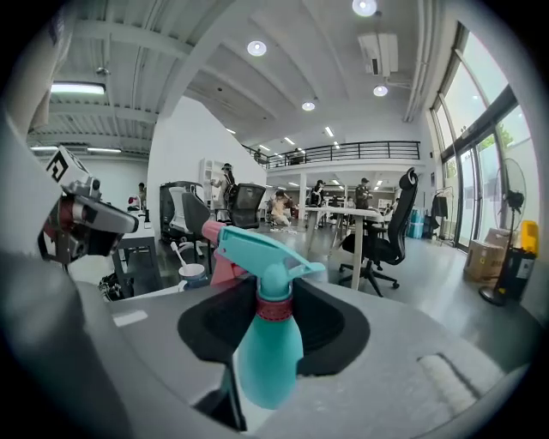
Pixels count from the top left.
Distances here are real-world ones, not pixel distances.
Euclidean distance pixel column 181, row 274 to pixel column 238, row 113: 7.83 m.
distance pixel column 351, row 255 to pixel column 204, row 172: 3.53 m.
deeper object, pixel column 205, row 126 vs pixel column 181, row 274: Pixel column 205, row 126.
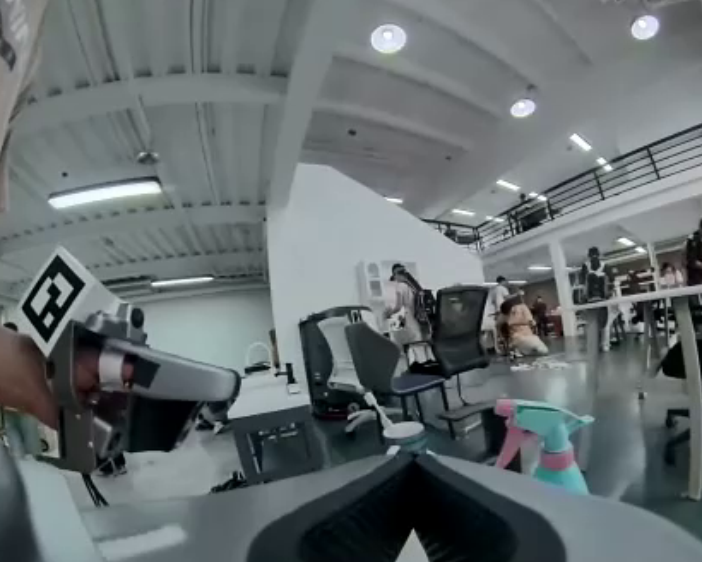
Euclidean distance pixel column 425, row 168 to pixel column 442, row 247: 3.92 m.
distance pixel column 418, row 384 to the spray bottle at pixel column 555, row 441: 1.27 m.
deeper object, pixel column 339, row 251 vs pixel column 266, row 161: Pixel column 339, row 251.
